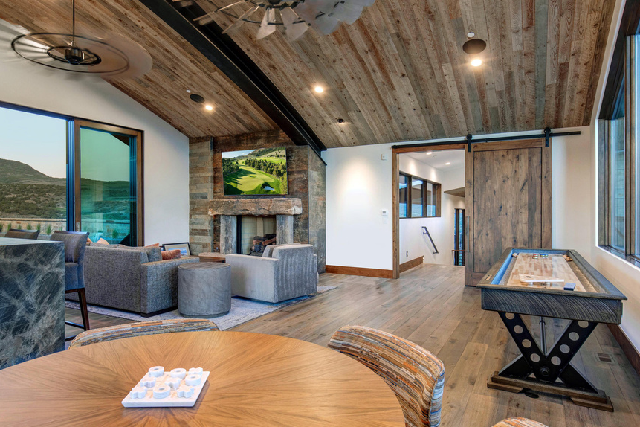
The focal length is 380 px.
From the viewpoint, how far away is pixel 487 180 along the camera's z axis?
611 cm

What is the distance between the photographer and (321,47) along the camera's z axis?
4.75 m

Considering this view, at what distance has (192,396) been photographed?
855mm

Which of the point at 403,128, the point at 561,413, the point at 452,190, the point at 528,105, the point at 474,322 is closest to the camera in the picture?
the point at 561,413

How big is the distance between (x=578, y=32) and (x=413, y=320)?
3471mm

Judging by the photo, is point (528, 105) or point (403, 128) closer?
point (528, 105)

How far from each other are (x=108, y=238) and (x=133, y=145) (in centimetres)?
175

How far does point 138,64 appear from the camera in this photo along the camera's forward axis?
7.81ft

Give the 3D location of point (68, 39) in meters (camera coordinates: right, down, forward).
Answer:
(-1.41, -0.98, 2.09)

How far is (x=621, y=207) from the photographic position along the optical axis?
4078mm

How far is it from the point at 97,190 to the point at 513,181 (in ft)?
21.7

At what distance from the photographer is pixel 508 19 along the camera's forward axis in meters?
4.08

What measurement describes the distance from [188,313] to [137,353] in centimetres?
315

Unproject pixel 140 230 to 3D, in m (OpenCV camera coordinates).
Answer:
(-3.25, 0.31, 6.81)

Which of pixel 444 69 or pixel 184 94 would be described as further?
pixel 184 94

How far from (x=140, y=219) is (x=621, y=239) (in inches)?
271

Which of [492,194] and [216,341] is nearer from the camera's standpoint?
[216,341]

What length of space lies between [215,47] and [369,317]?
3.78 metres

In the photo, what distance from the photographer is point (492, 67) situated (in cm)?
475

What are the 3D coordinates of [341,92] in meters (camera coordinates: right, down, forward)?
(0.30, -1.75, 5.57)

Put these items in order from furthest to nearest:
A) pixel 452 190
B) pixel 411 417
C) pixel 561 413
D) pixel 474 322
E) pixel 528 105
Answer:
pixel 452 190 > pixel 528 105 > pixel 474 322 > pixel 561 413 > pixel 411 417

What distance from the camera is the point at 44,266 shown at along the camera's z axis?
2.43 meters

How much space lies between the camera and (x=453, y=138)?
6326 millimetres
